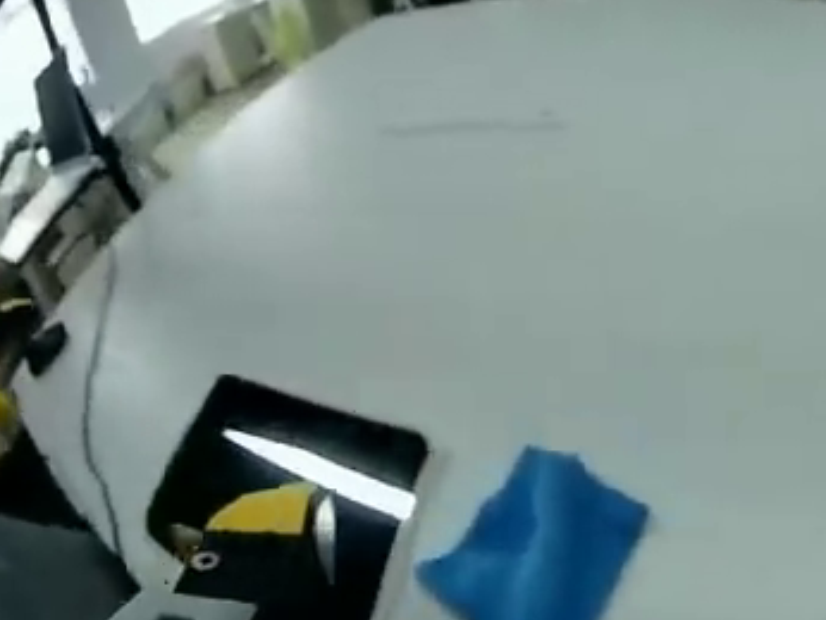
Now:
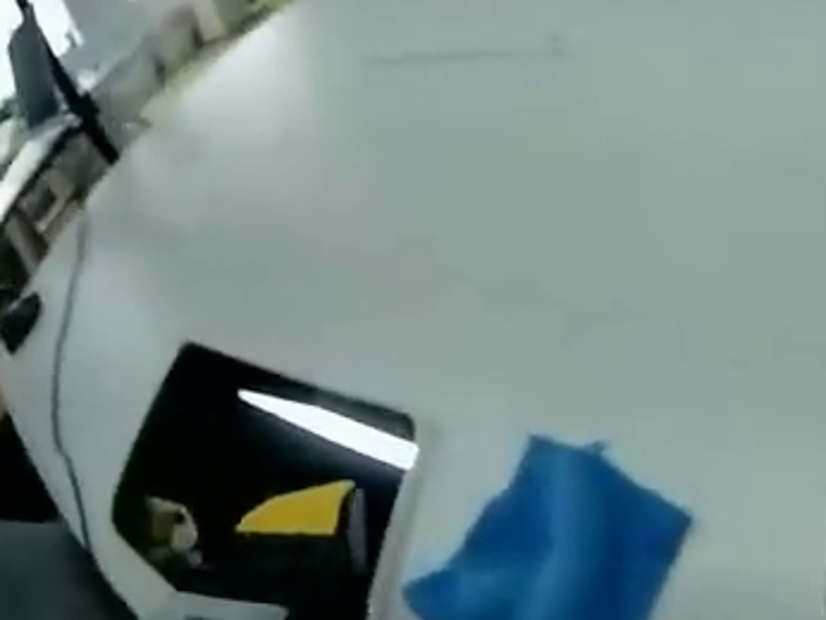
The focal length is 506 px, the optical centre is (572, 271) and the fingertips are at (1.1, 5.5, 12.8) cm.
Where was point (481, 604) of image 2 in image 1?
[480, 582]
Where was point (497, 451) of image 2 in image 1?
[497, 458]
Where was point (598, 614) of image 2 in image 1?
[570, 591]
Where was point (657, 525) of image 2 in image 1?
[620, 518]
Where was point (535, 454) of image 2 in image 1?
[527, 461]
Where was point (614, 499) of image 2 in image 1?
[584, 498]
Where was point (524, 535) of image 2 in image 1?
[514, 526]
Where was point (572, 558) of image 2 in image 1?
[552, 546]
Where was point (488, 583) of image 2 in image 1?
[486, 564]
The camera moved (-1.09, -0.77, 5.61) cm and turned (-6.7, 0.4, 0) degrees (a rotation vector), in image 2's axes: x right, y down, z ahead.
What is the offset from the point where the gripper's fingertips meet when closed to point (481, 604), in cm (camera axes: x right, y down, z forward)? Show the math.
In image 1: (480, 582)
Lens distortion: noticeable, but triangulation still works here
Corrected for the turn = (480, 582) rotated by (6.7, -0.4, 0) degrees = (482, 506)
Disparity in y = 506 - 604 = -98 px
Pixels from centre = 506 - 271 = 235 px
Depth = (focal length · move down - pixels from centre · move ahead) / disparity = (506 · (-0.77) - 235 · 5.61) / (-98) = (-389.62 - 1318.35) / (-98) = -1707.97 / (-98) = 17.4 cm
Right of the camera ≈ -3.8 cm
Down from the camera ≈ 13.9 cm
Offset = (right, down, depth) - fingertips = (-3.8, 13.9, 17.4) - (1.1, 5.5, 12.8) = (-4.9, 8.4, 4.6) cm
Between the fingers? no
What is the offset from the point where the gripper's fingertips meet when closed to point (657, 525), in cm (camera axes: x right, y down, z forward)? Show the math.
In image 1: (620, 518)
Lens distortion: noticeable, but triangulation still works here
Corrected for the turn = (620, 518) rotated by (6.7, -0.4, 0) degrees = (614, 448)
Disparity in y = 448 - 525 = -77 px
Pixels from centre = 448 - 271 = 177 px
Depth = (focal length · move down - pixels from centre · move ahead) / disparity = (506 · (-0.77) - 177 · 5.61) / (-77) = (-389.62 - 992.97) / (-77) = -1382.59 / (-77) = 18.0 cm
Right of the camera ≈ 3.3 cm
Down from the camera ≈ 10.1 cm
Offset = (right, down, depth) - fingertips = (3.3, 10.1, 18.0) - (1.1, 5.5, 12.8) = (2.2, 4.6, 5.2) cm
Between the fingers? no
